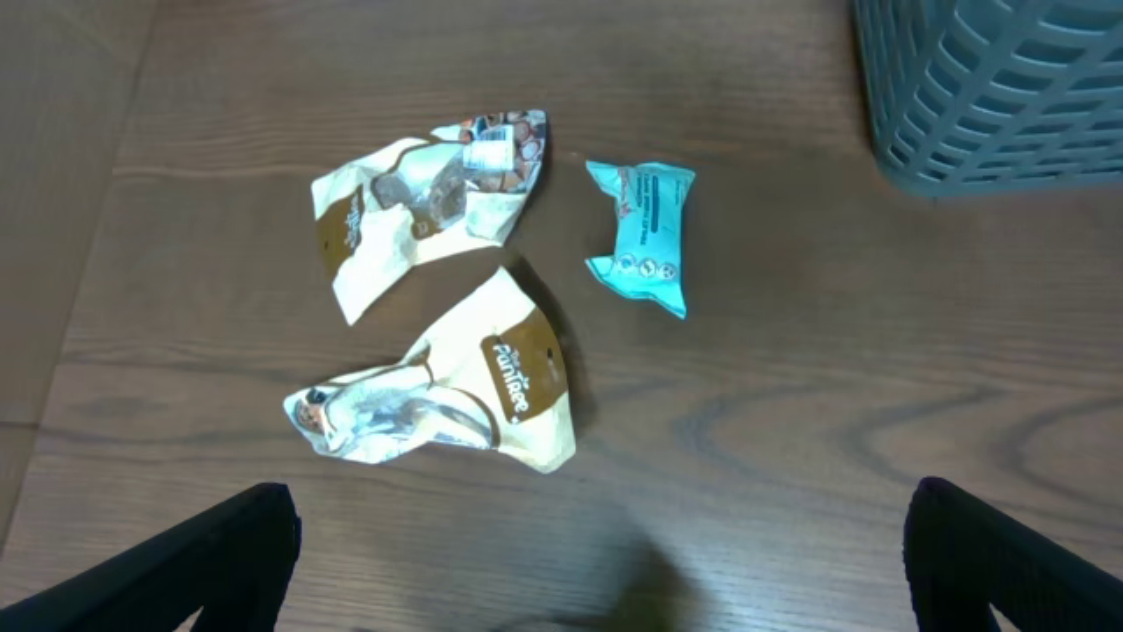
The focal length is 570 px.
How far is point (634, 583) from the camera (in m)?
0.396
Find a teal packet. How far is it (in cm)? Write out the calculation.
Position in the image: (650, 186)
Edges: (632, 299), (640, 166)
Apparent size = sqrt((640 - 632)**2 + (299 - 166)**2) = 133 px
Physical size ~ 10.2 cm
Distance from the camera = focal length * physical size / apparent size = 570 * 10.2 / 133 = 43.7 cm
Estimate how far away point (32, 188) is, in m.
0.515
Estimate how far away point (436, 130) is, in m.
0.504
